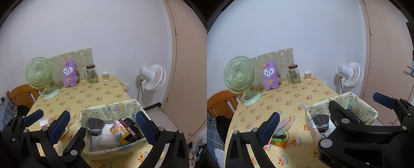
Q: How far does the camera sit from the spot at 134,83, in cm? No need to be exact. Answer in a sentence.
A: It's 86 cm away.
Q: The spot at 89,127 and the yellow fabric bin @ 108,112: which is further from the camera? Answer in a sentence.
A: The more distant is the yellow fabric bin @ 108,112.
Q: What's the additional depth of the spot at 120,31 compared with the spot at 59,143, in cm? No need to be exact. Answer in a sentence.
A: The spot at 120,31 sits 35 cm further back.
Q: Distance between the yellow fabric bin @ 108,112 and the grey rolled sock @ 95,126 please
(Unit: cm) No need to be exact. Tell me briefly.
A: ~7 cm
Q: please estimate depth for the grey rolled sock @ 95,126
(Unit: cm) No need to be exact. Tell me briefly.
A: 23 cm, roughly.
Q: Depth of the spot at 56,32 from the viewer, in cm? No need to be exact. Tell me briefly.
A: 48 cm from the camera.
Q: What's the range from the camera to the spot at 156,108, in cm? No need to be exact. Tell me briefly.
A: Approximately 117 cm.
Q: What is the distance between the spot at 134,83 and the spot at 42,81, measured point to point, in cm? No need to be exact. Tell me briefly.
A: Somewhere around 88 cm.
